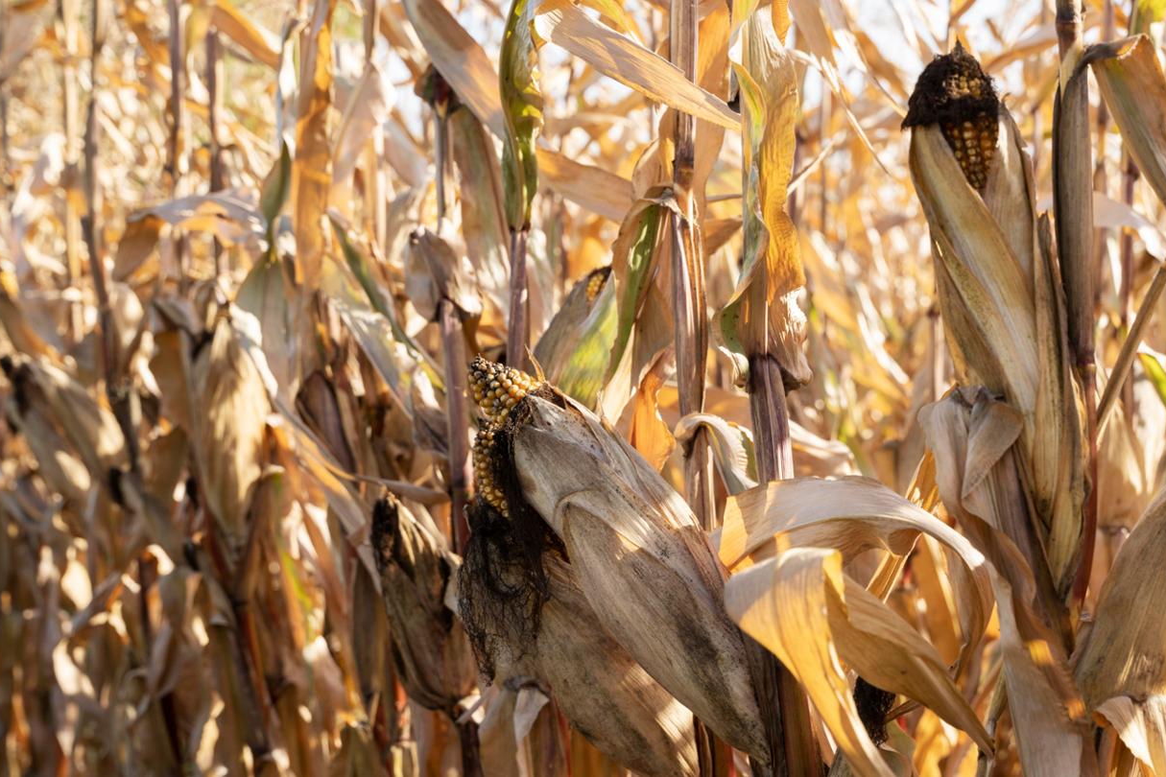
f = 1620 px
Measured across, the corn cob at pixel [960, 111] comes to 2 in.
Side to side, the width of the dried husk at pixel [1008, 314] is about 2 in.
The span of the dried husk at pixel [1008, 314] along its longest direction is 10 in.
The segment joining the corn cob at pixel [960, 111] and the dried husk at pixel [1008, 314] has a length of 4 in.
